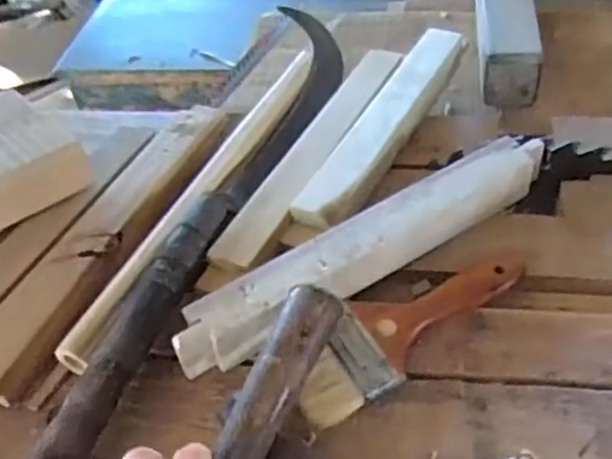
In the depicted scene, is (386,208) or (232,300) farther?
(386,208)

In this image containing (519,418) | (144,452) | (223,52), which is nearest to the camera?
(144,452)

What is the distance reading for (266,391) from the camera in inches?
14.93

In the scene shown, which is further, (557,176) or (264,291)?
(557,176)

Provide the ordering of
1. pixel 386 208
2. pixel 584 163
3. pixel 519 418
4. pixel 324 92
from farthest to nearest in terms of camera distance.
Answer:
1. pixel 324 92
2. pixel 584 163
3. pixel 386 208
4. pixel 519 418

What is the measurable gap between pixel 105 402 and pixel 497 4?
54.6 centimetres

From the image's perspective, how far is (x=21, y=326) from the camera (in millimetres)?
454

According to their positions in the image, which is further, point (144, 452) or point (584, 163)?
point (584, 163)

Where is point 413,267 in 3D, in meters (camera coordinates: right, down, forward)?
(0.079, 0.028, 0.503)

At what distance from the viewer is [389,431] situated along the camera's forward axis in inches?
16.10

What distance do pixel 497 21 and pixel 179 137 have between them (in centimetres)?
33.9

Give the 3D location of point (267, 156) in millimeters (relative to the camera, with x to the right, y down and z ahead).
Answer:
(-31, -59, 556)

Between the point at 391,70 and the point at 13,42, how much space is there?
7.472ft

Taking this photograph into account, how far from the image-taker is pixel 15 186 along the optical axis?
501 millimetres

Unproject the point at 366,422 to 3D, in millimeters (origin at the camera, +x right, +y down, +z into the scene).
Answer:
(37, 117, 415)

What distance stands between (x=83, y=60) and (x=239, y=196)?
1.638 ft

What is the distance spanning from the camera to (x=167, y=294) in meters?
0.458

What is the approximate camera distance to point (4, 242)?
1.664ft

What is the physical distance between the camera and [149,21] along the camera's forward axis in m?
0.991

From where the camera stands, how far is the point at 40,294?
1.528 ft

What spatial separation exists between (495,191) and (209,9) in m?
0.652

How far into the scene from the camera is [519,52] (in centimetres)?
64.4

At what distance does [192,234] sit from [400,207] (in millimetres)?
151
